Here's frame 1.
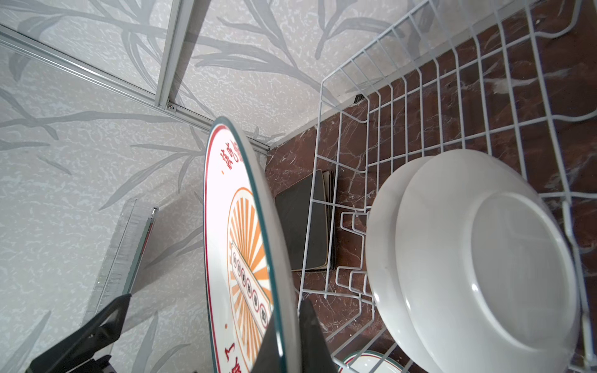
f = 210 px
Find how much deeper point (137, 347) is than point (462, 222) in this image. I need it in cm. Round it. 43
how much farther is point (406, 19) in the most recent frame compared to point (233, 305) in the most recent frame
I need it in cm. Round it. 18
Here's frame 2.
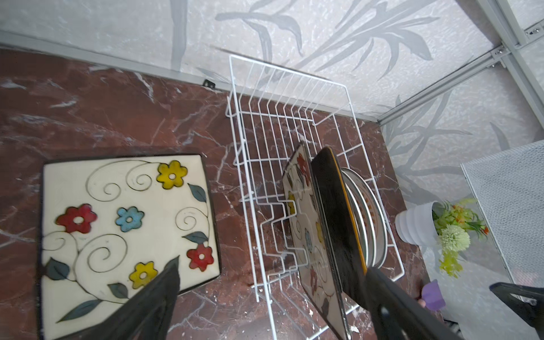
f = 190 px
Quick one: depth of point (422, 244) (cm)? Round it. 58
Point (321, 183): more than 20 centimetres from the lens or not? Yep.
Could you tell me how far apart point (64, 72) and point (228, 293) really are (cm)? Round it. 44
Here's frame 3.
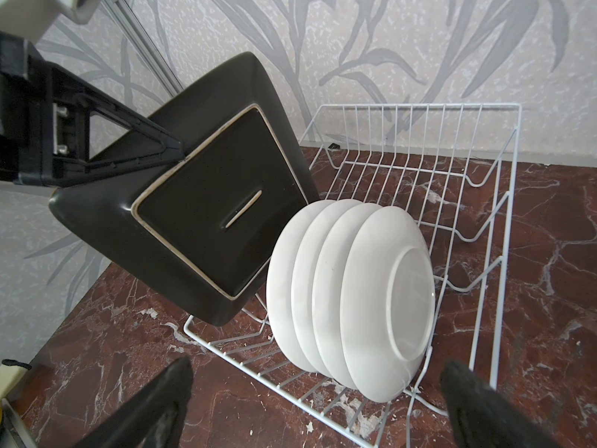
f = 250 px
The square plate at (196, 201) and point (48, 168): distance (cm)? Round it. 9
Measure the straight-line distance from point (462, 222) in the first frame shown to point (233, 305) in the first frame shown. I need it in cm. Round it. 20
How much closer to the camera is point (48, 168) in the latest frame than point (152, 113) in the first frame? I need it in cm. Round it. 52
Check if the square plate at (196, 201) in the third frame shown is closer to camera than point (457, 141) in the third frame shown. Yep.
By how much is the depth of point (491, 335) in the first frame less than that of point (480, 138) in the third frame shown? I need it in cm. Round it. 32
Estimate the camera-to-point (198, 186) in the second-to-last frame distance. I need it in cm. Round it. 35
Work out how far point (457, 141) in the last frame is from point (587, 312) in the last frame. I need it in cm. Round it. 33
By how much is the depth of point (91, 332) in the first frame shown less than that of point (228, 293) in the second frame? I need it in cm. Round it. 14
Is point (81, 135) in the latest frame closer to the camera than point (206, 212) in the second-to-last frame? Yep.
